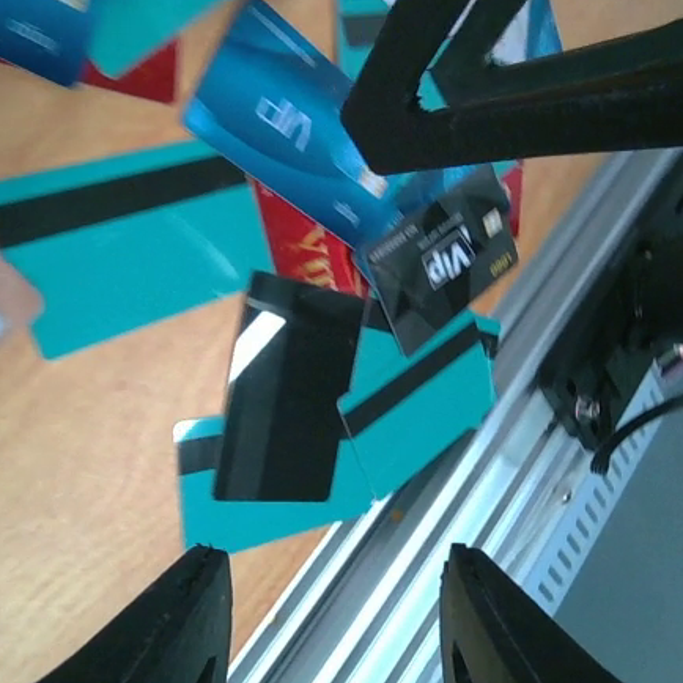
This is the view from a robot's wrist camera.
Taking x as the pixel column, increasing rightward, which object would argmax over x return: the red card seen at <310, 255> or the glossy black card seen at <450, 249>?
the glossy black card
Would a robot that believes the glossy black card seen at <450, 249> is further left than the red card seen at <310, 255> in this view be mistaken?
yes
